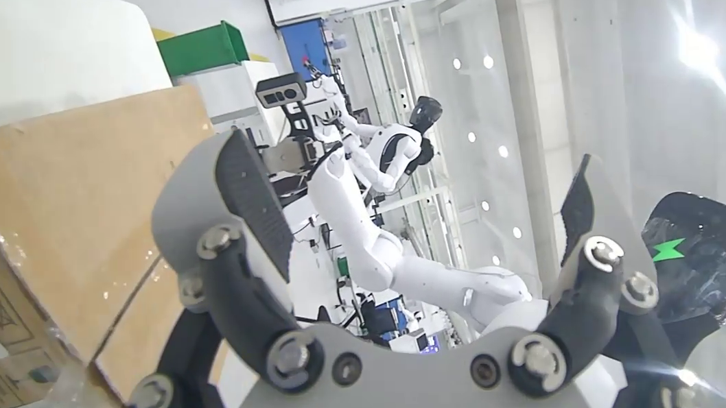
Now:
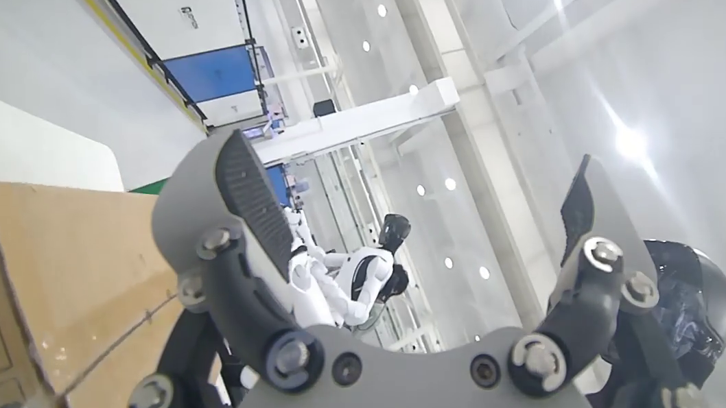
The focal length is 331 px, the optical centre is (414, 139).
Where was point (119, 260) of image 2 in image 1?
[143, 176]
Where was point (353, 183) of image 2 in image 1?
[389, 47]
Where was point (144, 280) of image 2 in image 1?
hidden
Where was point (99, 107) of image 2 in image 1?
out of view
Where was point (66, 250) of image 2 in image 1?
[76, 188]
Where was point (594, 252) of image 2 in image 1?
on the gripper
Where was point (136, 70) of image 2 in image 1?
out of view
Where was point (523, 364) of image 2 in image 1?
on the gripper
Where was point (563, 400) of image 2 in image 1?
on the gripper
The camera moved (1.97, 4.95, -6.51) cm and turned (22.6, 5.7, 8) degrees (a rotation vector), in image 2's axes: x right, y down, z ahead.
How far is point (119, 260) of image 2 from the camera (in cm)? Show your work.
In image 1: (143, 176)
Lens distortion: too large to triangulate
Estimated depth: about 25.9 cm
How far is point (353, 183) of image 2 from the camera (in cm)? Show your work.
In image 1: (389, 47)
Lens distortion: small
Corrected for the turn = (389, 47) rotated by (-22.6, -5.7, -8) degrees = (353, 186)
Parallax in y = 186 - 183 = 3 px, too small to triangulate
Estimated depth: about 682.6 cm
